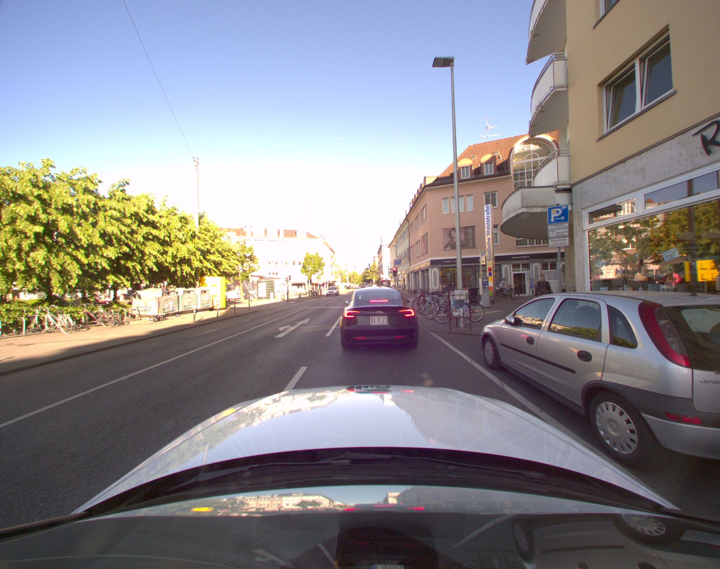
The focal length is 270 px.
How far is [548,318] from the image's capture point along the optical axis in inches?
130

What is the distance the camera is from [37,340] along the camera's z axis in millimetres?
9153

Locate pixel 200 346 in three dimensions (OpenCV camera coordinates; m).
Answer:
(-4.55, 1.73, 7.47)

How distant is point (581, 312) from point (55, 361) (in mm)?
10765

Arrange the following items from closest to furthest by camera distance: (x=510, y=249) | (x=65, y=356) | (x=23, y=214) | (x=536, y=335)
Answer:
(x=536, y=335)
(x=65, y=356)
(x=23, y=214)
(x=510, y=249)

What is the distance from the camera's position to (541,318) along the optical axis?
11.1 ft

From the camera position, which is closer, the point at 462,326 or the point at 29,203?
the point at 462,326

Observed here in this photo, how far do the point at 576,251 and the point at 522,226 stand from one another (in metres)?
3.13

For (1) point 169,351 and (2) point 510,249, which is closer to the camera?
(1) point 169,351

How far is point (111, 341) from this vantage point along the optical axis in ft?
29.3

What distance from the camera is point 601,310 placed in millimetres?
2615

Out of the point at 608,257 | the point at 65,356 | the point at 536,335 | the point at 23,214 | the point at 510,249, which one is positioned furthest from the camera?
the point at 510,249

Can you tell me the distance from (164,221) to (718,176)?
2130 centimetres

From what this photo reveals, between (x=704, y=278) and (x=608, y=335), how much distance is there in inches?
208

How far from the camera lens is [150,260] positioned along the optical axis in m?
14.9

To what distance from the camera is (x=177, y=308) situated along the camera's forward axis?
15577 mm

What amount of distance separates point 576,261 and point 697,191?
112 inches

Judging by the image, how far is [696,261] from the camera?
5682 mm

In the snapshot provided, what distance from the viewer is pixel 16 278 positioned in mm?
9938

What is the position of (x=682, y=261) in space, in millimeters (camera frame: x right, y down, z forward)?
(7000, -456, 5935)

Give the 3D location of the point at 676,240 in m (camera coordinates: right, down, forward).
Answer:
(12.79, -1.71, 11.06)

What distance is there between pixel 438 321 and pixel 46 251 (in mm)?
14955

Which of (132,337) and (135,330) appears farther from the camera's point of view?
(135,330)
